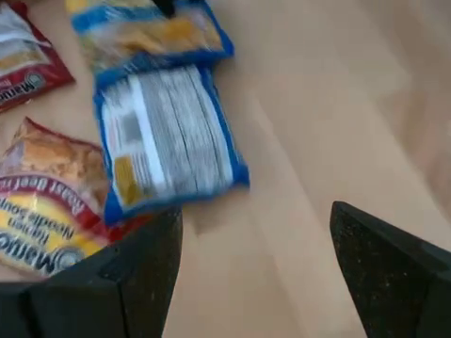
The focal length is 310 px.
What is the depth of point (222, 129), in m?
0.241
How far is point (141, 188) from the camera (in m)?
0.218
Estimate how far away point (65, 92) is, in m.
0.300
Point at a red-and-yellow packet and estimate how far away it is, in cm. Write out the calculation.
Pixel: (35, 208)
Endpoints: (23, 271), (94, 145)
Apparent size = √((94 - 23)² + (271 - 145)²) = 145 px
True size ≈ 11.0 cm
Distance = focal length · true size / apparent size = 310 · 11.0 / 145 = 23.5 cm
